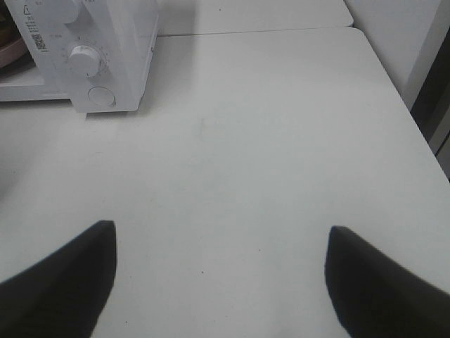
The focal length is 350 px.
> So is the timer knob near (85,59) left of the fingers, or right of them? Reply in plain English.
Looks like left.
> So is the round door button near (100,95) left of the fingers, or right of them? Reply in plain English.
Looks like left.
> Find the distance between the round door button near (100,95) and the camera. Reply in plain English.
Depth: 50.3 cm.
